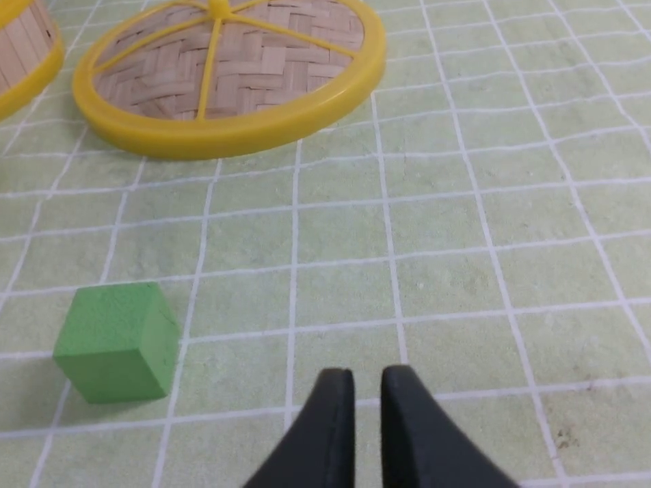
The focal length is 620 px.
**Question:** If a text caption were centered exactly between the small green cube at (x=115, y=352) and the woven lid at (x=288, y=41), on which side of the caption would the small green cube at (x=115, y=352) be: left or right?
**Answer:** left

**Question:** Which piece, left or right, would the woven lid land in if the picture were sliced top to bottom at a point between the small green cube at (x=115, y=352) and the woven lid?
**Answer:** right

